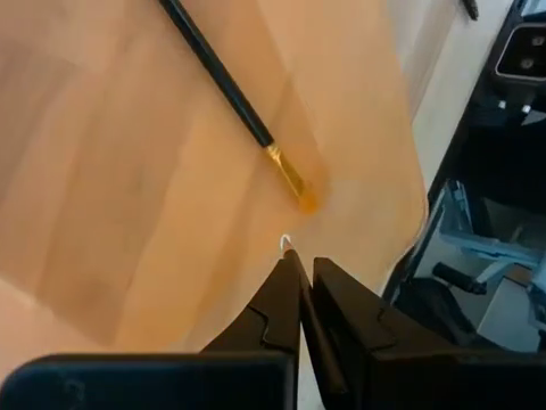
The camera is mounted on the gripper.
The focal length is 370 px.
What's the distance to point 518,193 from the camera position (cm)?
Point 518,193 appears at a camera distance of 68.3cm.

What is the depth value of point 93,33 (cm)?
In this image, the depth of point 93,33 is roughly 14.3cm.

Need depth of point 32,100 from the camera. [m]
Along the camera's viewing axis, point 32,100 is 0.139m out.

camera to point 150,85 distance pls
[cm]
In camera coordinates, point 150,85 has a depth of 16.2cm.

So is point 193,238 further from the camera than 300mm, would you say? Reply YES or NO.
NO

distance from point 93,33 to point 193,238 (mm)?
The estimated distance from point 193,238 to point 93,33 is 106mm.

